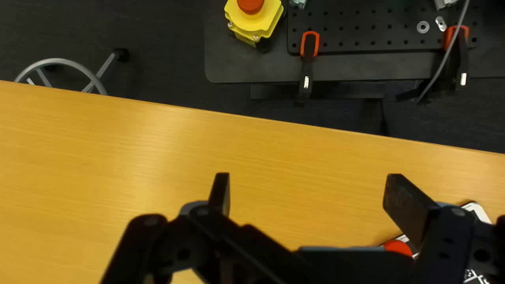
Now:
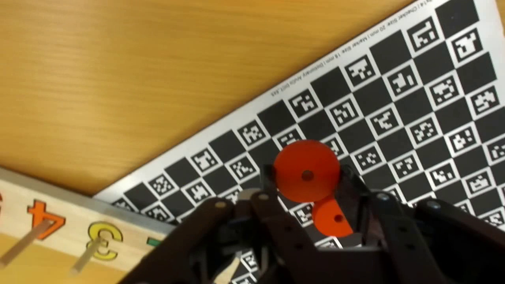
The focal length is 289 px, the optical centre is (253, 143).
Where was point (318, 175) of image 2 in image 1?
out of view
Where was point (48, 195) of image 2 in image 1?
out of view
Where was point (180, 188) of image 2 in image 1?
out of view
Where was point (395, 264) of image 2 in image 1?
on the gripper
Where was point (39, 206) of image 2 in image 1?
out of view
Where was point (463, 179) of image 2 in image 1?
out of view
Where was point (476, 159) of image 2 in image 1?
out of view
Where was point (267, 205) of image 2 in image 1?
on the gripper
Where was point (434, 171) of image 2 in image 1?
out of view
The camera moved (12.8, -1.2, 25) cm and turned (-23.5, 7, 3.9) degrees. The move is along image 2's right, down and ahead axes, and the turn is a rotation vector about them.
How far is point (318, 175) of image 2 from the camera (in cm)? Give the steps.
In image 1: out of view, so can't triangulate
Estimated depth ~ 15.9 cm
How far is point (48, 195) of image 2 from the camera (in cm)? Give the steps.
In image 1: out of view, so can't triangulate
Estimated depth ~ 20.8 cm
